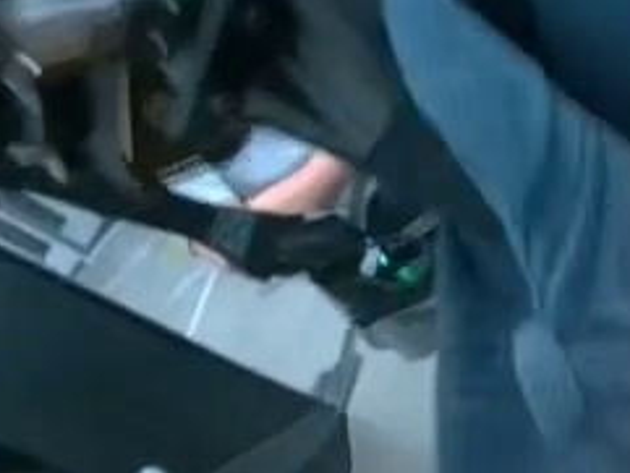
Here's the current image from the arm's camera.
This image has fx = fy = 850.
What's the camera's distance to point 45,275? (in meters) Roughly is fine. 2.4
Is the camera more than 4 m away from point 118,427? True or false? False
Work out whether point 359,37 or point 6,338 is the more distant one. point 6,338
Estimate the distance between the camera and point 43,275. (in meters) Roughly is fine. 2.4
What is the true 3D distance from point 118,427 to point 145,450? (in meters) Roughly is fine. 0.1
In the actual world, point 6,338 is how far from point 291,314? (in meters) Roughly is fine. 1.5
Can you tell how much farther the camera is from point 291,314 than from point 145,450? (in meters) Roughly is fine. 1.3
